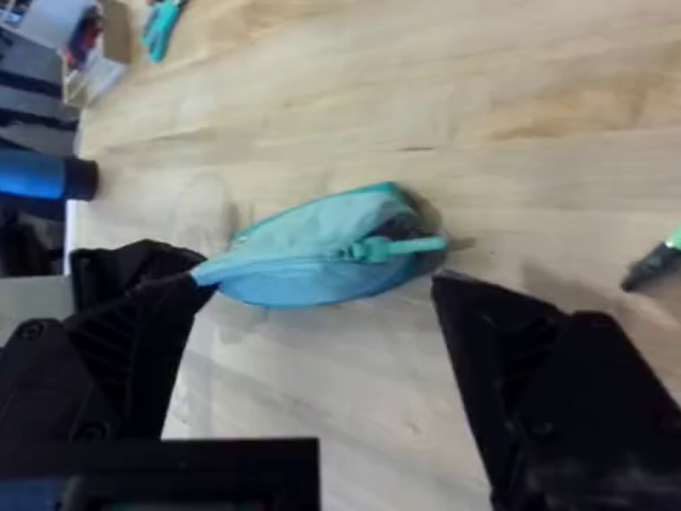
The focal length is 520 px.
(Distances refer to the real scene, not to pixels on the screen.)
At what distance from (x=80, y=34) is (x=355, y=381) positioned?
785 mm

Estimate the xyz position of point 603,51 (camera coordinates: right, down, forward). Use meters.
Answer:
(0.153, -0.119, 0.310)

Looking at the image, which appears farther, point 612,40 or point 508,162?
point 508,162

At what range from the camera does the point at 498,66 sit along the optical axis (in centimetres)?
35.6

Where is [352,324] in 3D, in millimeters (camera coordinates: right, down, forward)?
(10, 58, 441)

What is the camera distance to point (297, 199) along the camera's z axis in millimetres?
499

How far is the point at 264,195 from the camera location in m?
0.537

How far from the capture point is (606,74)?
309 millimetres

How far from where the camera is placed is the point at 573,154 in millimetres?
319

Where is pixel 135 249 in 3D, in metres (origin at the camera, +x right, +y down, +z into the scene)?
(-0.187, -0.006, 0.464)

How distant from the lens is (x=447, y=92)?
38.5 cm

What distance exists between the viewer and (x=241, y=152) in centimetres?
57.2

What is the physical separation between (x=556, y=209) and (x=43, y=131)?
3246 mm

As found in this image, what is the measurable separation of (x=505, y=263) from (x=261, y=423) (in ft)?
1.014

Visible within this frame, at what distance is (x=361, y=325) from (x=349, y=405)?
0.225 feet

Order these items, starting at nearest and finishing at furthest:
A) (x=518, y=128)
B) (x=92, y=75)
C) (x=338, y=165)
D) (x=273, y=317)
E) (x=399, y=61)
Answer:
(x=518, y=128) < (x=399, y=61) < (x=338, y=165) < (x=273, y=317) < (x=92, y=75)

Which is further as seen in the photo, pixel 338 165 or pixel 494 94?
pixel 338 165

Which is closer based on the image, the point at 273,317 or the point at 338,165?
the point at 338,165

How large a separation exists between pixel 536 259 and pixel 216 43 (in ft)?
1.563

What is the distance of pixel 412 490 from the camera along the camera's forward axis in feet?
1.287

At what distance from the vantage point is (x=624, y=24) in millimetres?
303

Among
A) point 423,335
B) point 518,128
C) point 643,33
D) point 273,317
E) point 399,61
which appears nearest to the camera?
point 643,33

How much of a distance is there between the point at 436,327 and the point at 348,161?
0.164 meters
